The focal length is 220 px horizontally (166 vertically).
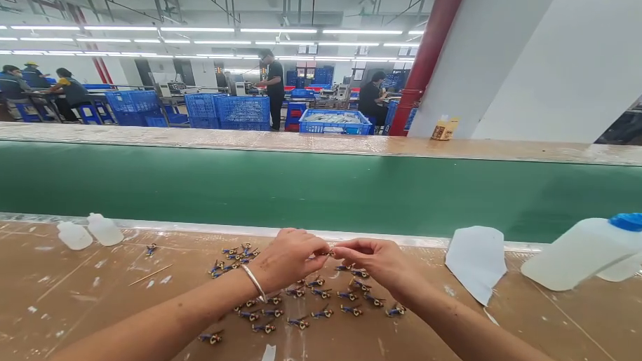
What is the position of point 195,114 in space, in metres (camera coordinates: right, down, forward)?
(-1.544, -1.076, 2.512)

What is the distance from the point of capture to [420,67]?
146.5 cm

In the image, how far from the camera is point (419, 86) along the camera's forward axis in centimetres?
158.8

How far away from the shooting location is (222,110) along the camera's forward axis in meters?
2.367

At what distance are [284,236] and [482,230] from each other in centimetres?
38.8

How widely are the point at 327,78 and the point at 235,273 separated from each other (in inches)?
262.99

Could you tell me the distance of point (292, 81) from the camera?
232.00 inches

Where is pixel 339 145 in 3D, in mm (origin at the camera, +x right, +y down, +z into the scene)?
(80, -212, 1035)

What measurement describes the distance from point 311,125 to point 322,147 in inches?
14.81

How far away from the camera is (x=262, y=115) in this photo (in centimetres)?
238.0

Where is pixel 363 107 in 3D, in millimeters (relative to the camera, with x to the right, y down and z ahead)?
(525, -1251, 2915)

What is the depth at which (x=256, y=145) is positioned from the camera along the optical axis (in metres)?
0.991

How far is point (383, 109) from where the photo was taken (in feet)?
9.738

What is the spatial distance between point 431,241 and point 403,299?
0.237 meters

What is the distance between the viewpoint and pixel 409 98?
1.648 m

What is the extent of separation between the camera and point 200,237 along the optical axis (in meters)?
0.394
